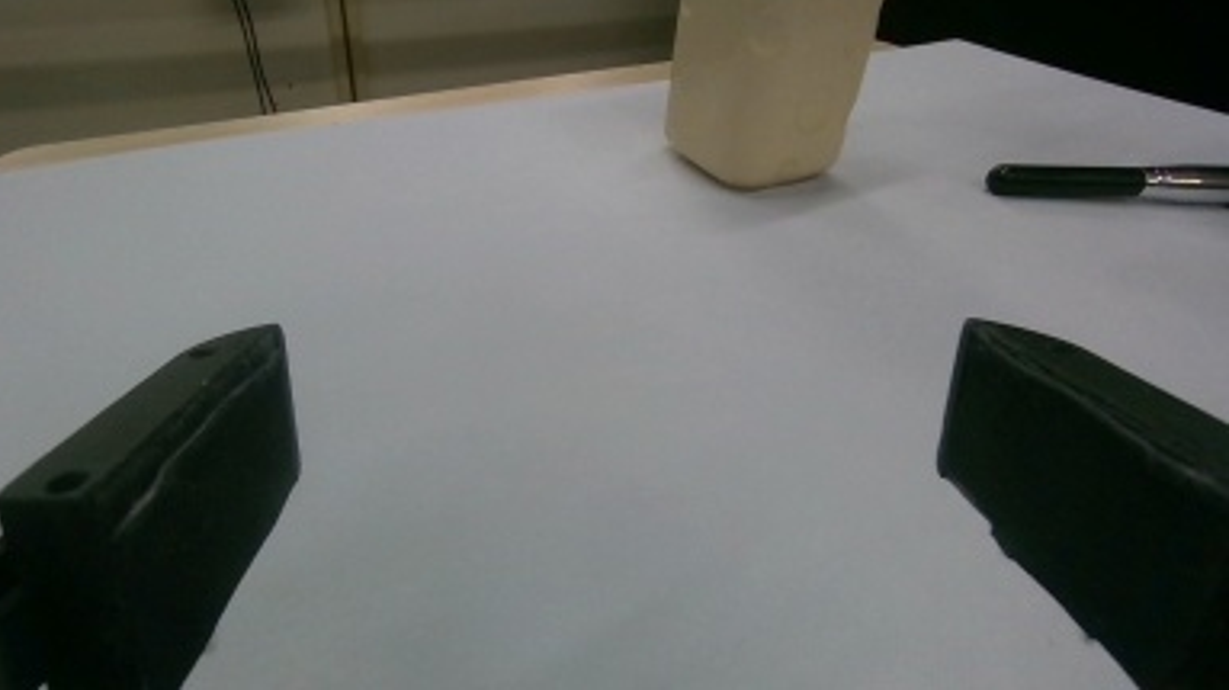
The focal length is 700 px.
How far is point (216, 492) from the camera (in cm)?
7.4
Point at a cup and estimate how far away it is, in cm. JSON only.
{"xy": [774, 65], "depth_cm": 33.2}
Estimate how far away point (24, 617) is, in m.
0.058
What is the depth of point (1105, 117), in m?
0.504
